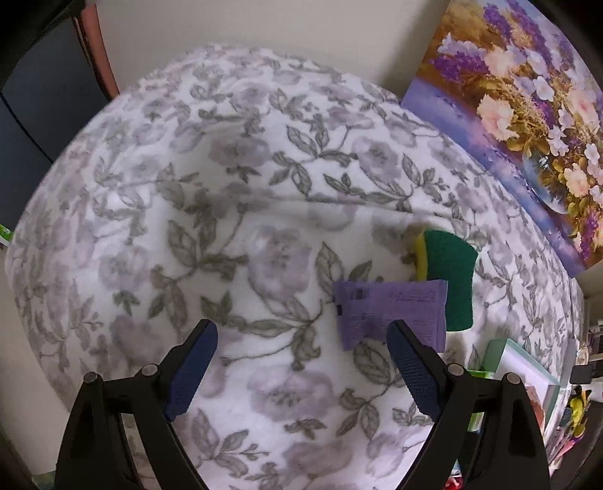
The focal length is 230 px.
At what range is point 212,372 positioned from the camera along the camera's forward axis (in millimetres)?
175

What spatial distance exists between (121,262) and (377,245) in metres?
0.27

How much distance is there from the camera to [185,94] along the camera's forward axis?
0.909 feet

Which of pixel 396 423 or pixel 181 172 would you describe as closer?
pixel 396 423

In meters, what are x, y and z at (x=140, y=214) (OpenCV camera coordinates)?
(-0.178, -0.049, 0.209)

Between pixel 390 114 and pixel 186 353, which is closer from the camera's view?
pixel 186 353

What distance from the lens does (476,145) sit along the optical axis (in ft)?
0.91

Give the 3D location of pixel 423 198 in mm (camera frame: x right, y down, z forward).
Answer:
(152, -75, 251)

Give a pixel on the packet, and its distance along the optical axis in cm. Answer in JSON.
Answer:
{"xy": [391, 312], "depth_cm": 17.0}

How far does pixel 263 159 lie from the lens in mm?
243

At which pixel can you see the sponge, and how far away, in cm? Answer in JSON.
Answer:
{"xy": [450, 275], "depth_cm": 19.1}

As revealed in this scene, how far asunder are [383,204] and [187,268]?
213 mm

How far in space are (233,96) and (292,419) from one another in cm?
41.4

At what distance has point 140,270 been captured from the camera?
0.19m

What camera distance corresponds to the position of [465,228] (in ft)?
0.75

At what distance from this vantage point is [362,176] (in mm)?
250

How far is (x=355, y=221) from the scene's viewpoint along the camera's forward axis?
222 mm

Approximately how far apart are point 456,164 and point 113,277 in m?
0.48

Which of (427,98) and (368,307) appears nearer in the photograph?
(368,307)
